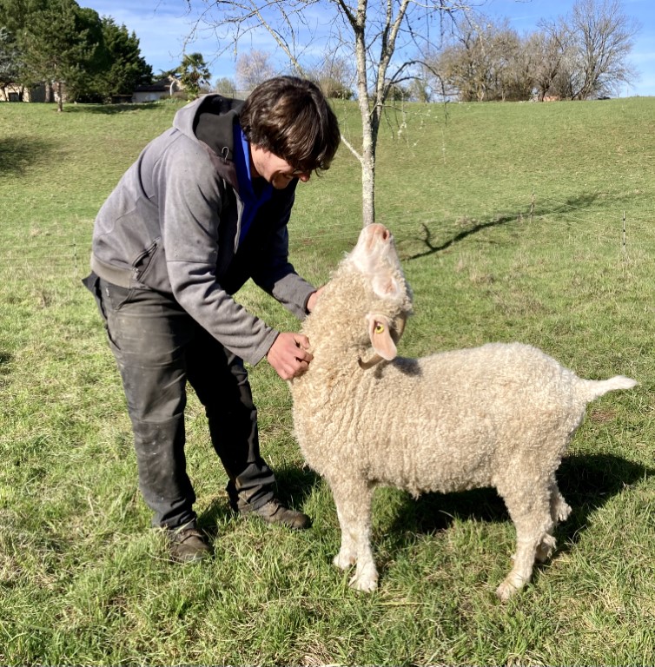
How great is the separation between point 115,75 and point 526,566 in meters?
55.5

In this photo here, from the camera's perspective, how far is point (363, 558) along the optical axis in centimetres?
279

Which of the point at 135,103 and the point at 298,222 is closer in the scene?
the point at 298,222

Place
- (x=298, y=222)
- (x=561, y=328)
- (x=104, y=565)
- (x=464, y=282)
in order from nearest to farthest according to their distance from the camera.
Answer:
(x=104, y=565), (x=561, y=328), (x=464, y=282), (x=298, y=222)

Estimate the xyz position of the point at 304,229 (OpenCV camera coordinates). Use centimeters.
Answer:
(-63, -286, 1555)

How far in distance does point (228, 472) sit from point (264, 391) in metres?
1.80

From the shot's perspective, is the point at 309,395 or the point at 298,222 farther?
the point at 298,222

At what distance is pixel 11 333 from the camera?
660 centimetres

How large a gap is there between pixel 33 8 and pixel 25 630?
5016 centimetres

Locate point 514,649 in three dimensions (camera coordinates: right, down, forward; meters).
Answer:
(0.80, 1.34, 2.41)

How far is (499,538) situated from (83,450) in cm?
288

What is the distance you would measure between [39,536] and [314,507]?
150cm

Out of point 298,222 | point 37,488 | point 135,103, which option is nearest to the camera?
point 37,488

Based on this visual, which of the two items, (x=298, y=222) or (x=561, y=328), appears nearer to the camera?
(x=561, y=328)

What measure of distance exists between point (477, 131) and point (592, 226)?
20780 millimetres

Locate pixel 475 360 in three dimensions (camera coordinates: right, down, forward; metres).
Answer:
(0.74, 0.14, 2.84)

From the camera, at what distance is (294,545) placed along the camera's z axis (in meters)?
2.98

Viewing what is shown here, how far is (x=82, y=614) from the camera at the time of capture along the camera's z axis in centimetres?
252

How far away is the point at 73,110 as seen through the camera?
131 feet

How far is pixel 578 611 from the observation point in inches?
102

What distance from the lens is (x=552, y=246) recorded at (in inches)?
436

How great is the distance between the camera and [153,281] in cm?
254

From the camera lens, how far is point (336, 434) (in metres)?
2.71
